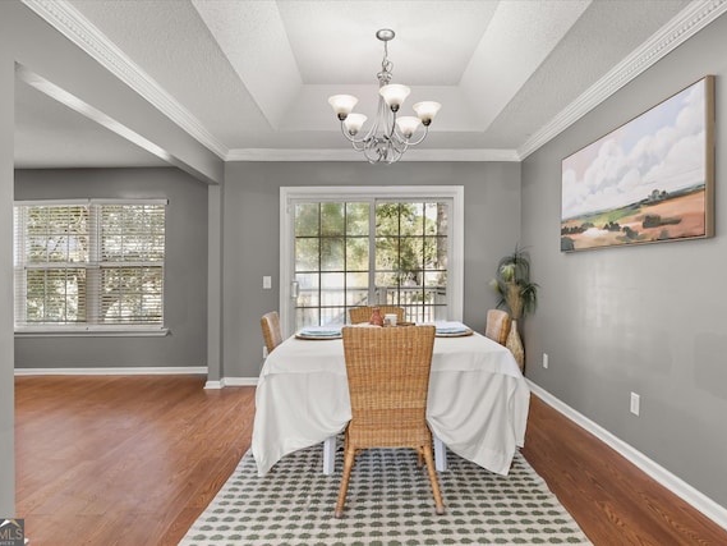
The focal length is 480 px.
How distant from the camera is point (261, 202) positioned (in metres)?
5.01

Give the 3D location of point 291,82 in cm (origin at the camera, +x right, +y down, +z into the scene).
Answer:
(-57, -152, 384)

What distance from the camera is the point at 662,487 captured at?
266 cm

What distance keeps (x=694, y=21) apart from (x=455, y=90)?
76.3 inches

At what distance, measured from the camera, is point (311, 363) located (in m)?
2.63

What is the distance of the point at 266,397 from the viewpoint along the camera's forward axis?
2.63 m

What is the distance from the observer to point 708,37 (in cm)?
239

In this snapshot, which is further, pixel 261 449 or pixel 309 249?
pixel 309 249

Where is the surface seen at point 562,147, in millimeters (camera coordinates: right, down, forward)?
(1638, -1031, 4014)

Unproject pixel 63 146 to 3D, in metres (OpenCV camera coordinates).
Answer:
(-2.93, -1.24, 4.64)

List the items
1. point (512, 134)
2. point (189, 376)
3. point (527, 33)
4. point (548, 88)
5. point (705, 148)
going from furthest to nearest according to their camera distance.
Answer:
1. point (189, 376)
2. point (512, 134)
3. point (548, 88)
4. point (527, 33)
5. point (705, 148)

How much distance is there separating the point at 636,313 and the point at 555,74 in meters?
1.60

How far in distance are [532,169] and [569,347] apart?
1.80 m

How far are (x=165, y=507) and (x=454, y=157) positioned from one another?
4004 millimetres

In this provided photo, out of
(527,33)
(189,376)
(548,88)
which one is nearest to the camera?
(527,33)

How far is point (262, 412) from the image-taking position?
2.62 meters

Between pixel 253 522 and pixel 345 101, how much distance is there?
2.36 metres

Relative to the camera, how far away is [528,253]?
4.82 meters

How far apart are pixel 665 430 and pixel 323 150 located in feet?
12.1

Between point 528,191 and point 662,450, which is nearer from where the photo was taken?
point 662,450

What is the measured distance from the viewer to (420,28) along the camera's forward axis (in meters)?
3.15

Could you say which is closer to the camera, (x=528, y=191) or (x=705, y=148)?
(x=705, y=148)

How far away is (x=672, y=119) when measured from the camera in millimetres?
2594
